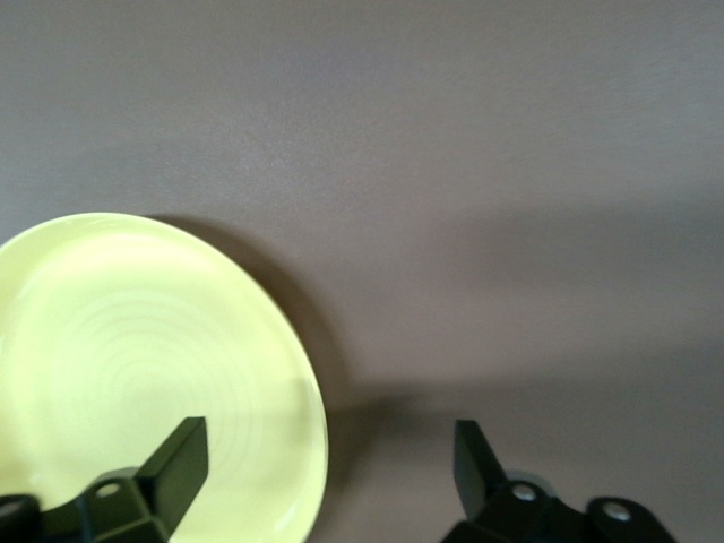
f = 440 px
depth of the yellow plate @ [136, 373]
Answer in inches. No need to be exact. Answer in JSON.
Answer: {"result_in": 8}
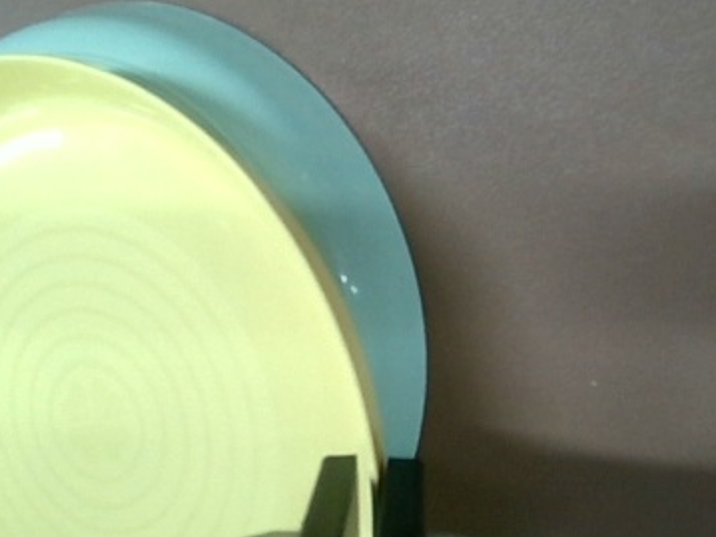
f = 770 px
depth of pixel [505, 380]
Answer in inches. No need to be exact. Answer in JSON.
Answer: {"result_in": 7}
